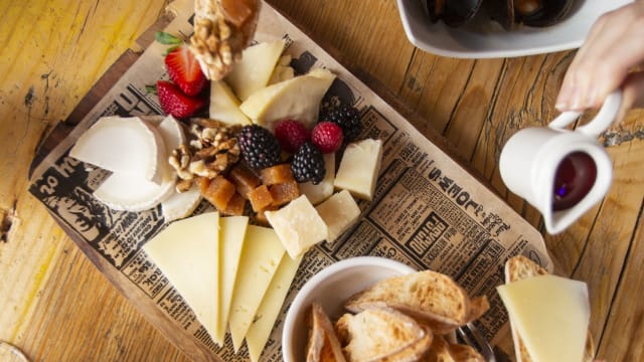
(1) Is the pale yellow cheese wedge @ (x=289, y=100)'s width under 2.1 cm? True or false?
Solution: False
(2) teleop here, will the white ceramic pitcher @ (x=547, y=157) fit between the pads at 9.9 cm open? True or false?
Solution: True
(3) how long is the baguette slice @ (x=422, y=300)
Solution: Roughly 9.2 cm
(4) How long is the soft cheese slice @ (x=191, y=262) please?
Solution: Roughly 8.5 cm
